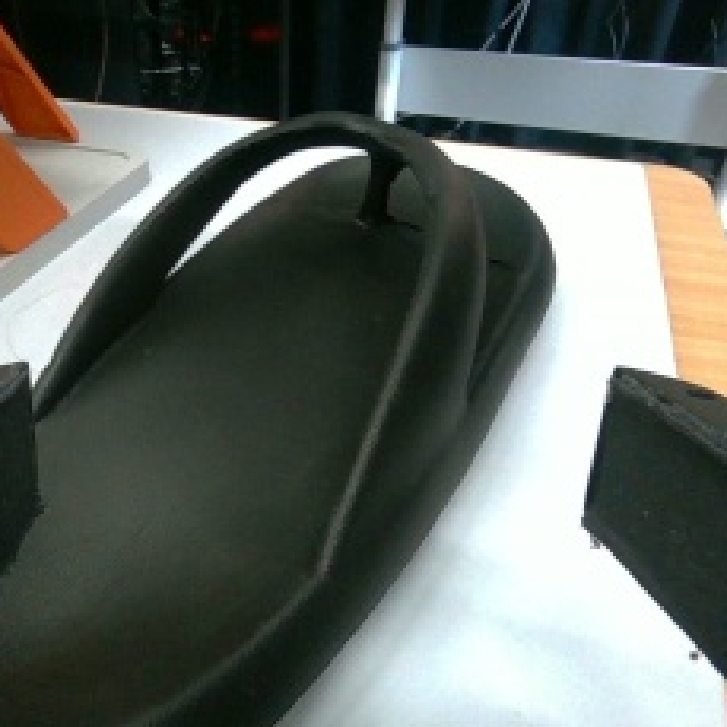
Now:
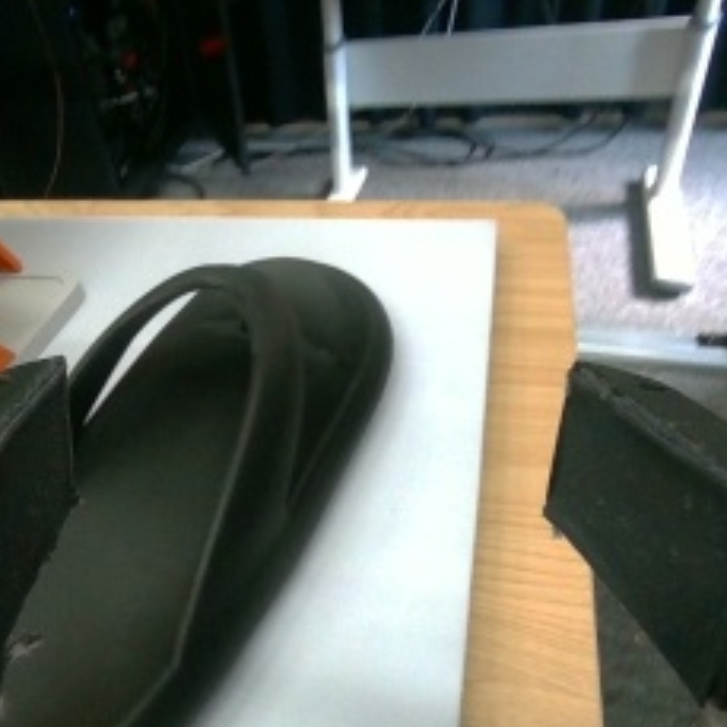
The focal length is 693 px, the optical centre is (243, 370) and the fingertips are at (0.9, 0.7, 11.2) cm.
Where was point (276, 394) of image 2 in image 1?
[458, 273]
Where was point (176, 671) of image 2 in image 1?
[323, 581]
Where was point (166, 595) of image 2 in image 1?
[290, 487]
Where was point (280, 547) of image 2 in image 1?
[457, 442]
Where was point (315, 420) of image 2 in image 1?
[490, 313]
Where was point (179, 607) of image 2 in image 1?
[312, 504]
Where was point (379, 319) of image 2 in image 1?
[540, 231]
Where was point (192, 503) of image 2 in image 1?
[315, 384]
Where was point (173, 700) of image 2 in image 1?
[319, 616]
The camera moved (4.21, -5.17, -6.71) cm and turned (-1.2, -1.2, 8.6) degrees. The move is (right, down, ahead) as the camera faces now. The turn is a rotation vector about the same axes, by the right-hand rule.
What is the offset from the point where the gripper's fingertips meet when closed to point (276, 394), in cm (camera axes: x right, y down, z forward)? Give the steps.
Same point in image 1: (458, 273)
Lens distortion: small
Corrected for the turn = (458, 273) rotated by (1.2, 1.2, -8.6) degrees = (457, 225)
Parallax in x = 457 − 276 = 181 px
Pixels from centre = 457 − 243 = 214 px
Depth = (focal length × move right − pixels from centre × move ahead) ÷ parallax = (693 × 4.21 − 214 × (-6.71)) ÷ 181 = (2917.53 − (-1435.94)) ÷ 181 = 4353.47 ÷ 181 = 24.1 cm
Right of the camera = (x − centre x) × depth ÷ focal length = (276 − 243) × 24.1 ÷ 693 = 1.1 cm
Down from the camera = (y − centre y) × depth ÷ focal length = (394 − 370) × 24.1 ÷ 693 = 0.8 cm
Offset = (right, down, depth) − fingertips = (1.1, 0.8, 24.1) − (0.9, 0.7, 11.2) = (0.2, 0.1, 12.9) cm
Between the fingers? no
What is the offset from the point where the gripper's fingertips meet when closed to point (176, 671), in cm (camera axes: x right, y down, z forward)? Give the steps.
Same point in image 1: (323, 581)
Lens distortion: small
Corrected for the turn = (323, 581) rotated by (1.2, 1.2, -8.6) degrees = (367, 551)
Parallax in x = 367 − 176 = 191 px
Pixels from centre = 367 − 243 = 124 px
Depth = (focal length × move right − pixels from centre × move ahead) ÷ parallax = (693 × 4.21 − 124 × (-6.71)) ÷ 191 = (2917.53 − (-832.04)) ÷ 191 = 3749.57 ÷ 191 = 19.6 cm
Right of the camera = (x − centre x) × depth ÷ focal length = (176 − 243) × 19.6 ÷ 693 = -1.9 cm
Down from the camera = (y − centre y) × depth ÷ focal length = (671 − 370) × 19.6 ÷ 693 = 8.5 cm
Offset = (right, down, depth) − fingertips = (-1.9, 8.5, 19.6) − (0.9, 0.7, 11.2) = (-2.8, 7.8, 8.4) cm
Between the fingers? no
